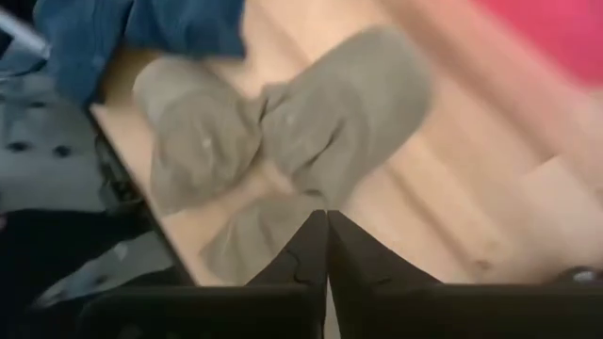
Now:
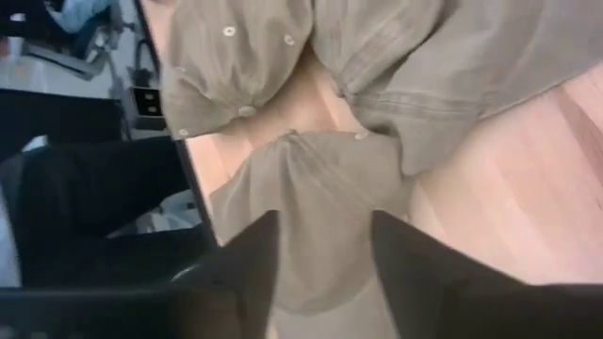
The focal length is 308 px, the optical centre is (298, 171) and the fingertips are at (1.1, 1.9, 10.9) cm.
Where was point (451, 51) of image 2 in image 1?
[339, 156]
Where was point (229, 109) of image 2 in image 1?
[207, 190]
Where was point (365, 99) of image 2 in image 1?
[298, 176]
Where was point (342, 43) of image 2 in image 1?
[282, 147]
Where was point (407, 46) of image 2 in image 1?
[317, 151]
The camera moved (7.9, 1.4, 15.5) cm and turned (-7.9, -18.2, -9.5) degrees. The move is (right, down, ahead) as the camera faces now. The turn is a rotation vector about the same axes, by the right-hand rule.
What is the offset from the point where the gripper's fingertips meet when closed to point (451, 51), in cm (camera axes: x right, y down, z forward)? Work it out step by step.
Match in image 1: (339, 156)
Lens distortion: small
With the camera's turn undone = (339, 156) rotated by (7.9, 18.2, 9.5) degrees = (454, 126)
Parallax in y = 126 - 51 = 75 px
Pixels from centre = 126 - 171 = -45 px
Depth = (focal length * move down - pixels from centre * move ahead) / parallax = (308 * 1.4 - (-45) * 15.5) / 75 = (431.2 - (-697.5)) / 75 = 1128.7 / 75 = 15.0 cm
Right of the camera ~ 7.5 cm
Down from the camera ~ -6.0 cm
Offset = (right, down, depth) - fingertips = (7.5, -6.0, 15.0) - (1.1, 1.9, 10.9) = (6.4, -7.9, 4.1) cm
Between the fingers? no
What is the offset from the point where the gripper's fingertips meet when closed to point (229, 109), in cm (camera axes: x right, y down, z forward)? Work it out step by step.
Match in image 1: (207, 190)
Lens distortion: small
With the camera's turn undone = (207, 190) rotated by (7.9, 18.2, 9.5) degrees = (309, 141)
Parallax in x = 309 - 229 = 80 px
Pixels from centre = 309 - 298 = 11 px
Depth = (focal length * move right - pixels from centre * move ahead) / parallax = (308 * 7.9 - 11 * 15.5) / 80 = (2433.2 - 170.5) / 80 = 2262.7 / 80 = 28.3 cm
Right of the camera = (x - centre x) * depth / focal length = (229 - 298) * 28.3 / 308 = -6.3 cm
Down from the camera = (y - centre y) * depth / focal length = (109 - 171) * 28.3 / 308 = -5.7 cm
Offset = (right, down, depth) - fingertips = (-6.3, -5.7, 28.3) - (1.1, 1.9, 10.9) = (-7.4, -7.6, 17.4) cm
Between the fingers? no
